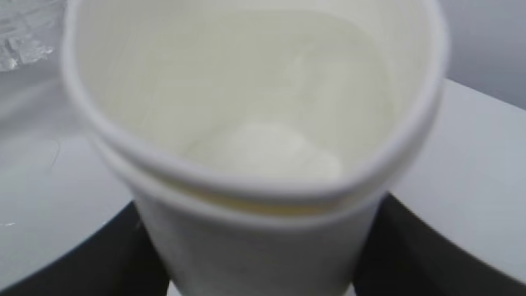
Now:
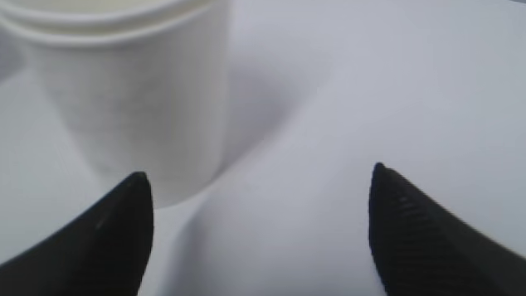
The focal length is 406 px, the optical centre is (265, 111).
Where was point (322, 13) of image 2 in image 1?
[454, 153]
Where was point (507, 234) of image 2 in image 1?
out of view
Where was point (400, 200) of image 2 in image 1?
on the gripper
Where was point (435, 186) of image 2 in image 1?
out of view
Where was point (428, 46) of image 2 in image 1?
out of view
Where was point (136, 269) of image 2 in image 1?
on the gripper
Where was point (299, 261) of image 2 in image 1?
out of view
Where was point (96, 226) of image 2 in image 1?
on the gripper
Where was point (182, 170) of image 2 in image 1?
out of view
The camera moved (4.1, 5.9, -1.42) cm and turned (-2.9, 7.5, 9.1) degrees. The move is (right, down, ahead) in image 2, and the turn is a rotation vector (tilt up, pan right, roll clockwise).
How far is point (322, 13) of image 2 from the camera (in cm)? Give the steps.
In image 1: (454, 153)
Lens distortion: small
Without the rotation = (454, 153) rotated by (2.9, -7.5, -9.1) degrees = (395, 106)
Disparity in y = 106 − 13 = 93 px
Pixels from centre = 106 − 111 = -5 px
Depth = (focal length × move down − pixels from centre × move ahead) / disparity = (406 × 5.9 − (-5) × (-1.42)) / 93 = (2395.4 − 7.1) / 93 = 2388.3 / 93 = 25.7 cm
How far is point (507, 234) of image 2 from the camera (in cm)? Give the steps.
In image 1: out of view, so can't triangulate
Estimated depth ≈ 13.8 cm
